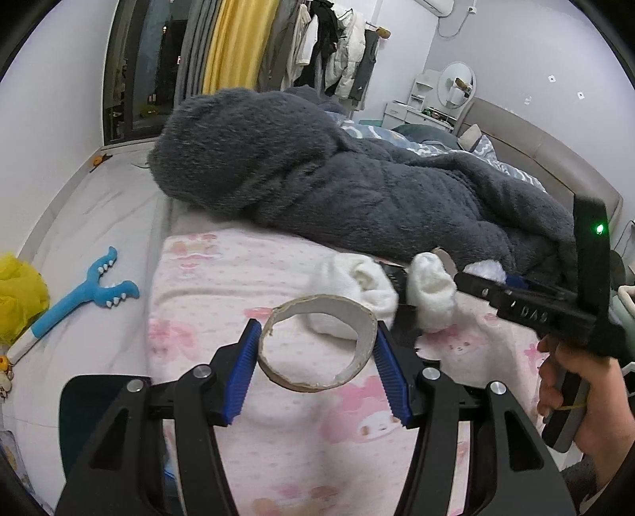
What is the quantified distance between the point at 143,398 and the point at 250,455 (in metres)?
0.09

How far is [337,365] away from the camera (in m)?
0.16

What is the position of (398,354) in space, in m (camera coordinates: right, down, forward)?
(0.032, 0.035, 0.085)

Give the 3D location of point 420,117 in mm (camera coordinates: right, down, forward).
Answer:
(962, -1338, 1806)

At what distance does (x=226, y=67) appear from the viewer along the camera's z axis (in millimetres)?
1238

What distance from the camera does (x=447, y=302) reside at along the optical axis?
0.18 metres

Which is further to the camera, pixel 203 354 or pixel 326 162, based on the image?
pixel 326 162

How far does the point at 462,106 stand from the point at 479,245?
84.24 inches

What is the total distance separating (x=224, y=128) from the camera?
0.637 feet

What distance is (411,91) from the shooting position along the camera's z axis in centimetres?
199.6

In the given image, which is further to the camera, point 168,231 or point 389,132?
point 389,132

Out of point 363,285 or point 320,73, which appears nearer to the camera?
point 363,285

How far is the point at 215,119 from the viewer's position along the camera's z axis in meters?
0.19

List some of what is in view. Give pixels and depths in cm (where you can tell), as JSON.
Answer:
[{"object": "white dresser", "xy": [398, 112], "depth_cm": 197.9}, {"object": "blue toy", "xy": [79, 302]}, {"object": "yellow bag", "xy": [20, 294]}, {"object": "pink patterned bedsheet", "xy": [222, 278], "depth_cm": 20.5}, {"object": "cardboard tape ring", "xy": [318, 345]}]

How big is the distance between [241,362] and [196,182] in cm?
19.9

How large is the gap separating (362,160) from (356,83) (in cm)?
184.2

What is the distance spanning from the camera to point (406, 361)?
0.267ft

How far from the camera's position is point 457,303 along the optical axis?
259mm
